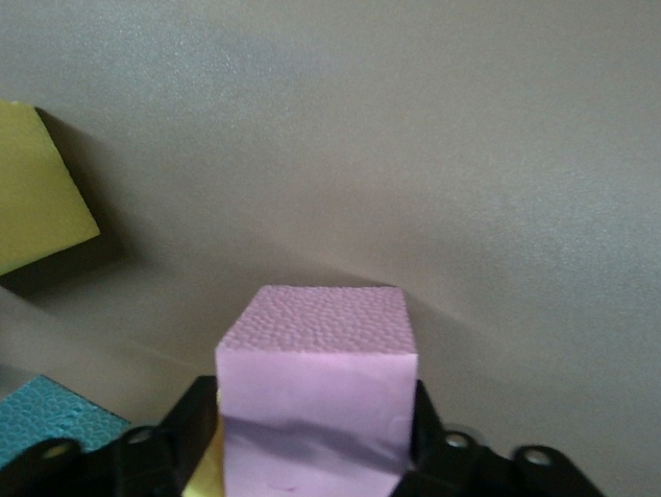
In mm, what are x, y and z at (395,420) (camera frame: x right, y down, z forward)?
(19, 50, 117)

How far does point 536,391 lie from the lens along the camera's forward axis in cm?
17.6

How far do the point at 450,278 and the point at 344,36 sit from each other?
0.10 meters

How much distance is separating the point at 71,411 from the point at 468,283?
0.625 feet

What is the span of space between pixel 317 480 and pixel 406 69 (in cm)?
14.6

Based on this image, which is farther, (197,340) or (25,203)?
(197,340)

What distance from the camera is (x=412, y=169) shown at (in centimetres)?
16.0

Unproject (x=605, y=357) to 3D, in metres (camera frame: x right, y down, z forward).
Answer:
(0.118, 0.047, 0.170)

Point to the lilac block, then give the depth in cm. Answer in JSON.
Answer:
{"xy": [316, 402], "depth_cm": 11.6}

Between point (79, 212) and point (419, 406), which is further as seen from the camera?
point (79, 212)

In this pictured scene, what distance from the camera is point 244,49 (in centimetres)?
15.6

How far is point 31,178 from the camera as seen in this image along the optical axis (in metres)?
0.15

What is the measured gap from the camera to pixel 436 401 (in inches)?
7.14

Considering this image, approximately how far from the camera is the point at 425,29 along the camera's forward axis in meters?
0.15

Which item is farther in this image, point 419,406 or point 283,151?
point 283,151

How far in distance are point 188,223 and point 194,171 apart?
2.2 centimetres

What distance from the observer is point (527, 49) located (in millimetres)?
147

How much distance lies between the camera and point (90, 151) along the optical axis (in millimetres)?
170
